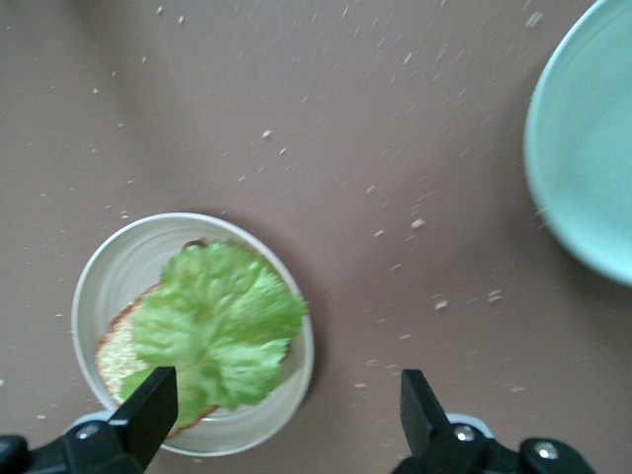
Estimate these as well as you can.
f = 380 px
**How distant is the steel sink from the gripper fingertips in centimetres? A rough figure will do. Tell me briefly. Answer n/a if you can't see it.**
n/a

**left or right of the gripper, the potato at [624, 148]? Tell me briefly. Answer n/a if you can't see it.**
n/a

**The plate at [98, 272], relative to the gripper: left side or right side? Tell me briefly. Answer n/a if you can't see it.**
From what I can see, left.

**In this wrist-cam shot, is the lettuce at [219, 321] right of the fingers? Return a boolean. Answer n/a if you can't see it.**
false

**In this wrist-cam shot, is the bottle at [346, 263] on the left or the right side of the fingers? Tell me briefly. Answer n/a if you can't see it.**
n/a

